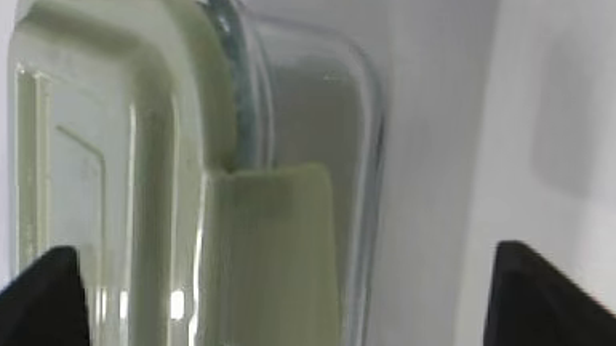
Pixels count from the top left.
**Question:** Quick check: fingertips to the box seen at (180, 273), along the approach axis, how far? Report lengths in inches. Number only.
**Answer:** 0.8

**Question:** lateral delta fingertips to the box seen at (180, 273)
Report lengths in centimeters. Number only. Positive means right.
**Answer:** -1.8

